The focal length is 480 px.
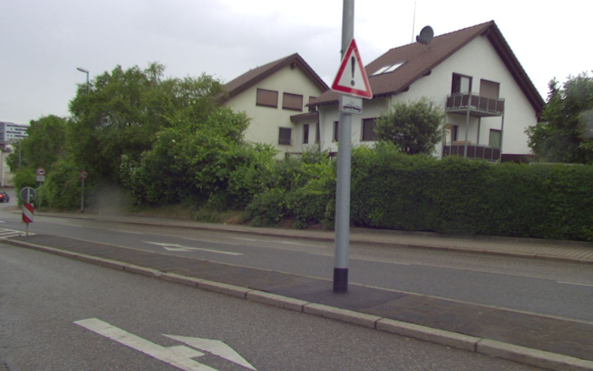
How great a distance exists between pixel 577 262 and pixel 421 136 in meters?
10.5

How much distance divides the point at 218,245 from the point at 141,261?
14.8 feet

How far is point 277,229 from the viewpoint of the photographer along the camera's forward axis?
66.7 feet

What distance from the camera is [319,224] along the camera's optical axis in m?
19.6

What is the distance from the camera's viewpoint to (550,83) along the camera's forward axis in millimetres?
22998

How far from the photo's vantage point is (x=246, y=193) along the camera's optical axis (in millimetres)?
23024

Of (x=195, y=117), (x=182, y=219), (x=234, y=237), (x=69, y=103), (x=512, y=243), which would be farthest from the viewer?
(x=69, y=103)

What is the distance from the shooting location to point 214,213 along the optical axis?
24427mm

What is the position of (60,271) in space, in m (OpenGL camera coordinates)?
(-4.52, -1.60, -9.53)

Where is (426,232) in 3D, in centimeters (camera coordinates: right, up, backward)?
(436, -153, -1571)

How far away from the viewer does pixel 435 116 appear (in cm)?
1993

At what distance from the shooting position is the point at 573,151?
68.9 ft

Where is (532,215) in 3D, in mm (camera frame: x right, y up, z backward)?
(6713, -833, -13064)

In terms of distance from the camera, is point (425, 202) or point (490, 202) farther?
point (425, 202)

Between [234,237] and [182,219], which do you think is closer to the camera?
[234,237]

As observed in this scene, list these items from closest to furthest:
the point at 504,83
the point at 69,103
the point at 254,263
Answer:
the point at 254,263 → the point at 504,83 → the point at 69,103

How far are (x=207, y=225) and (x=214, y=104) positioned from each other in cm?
937

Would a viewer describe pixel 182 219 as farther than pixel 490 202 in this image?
Yes

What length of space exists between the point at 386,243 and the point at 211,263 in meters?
6.56

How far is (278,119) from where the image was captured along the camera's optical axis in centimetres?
4054

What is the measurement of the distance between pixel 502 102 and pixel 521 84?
483cm

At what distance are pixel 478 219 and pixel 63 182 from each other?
34.9 m

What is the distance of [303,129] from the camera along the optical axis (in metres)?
40.5
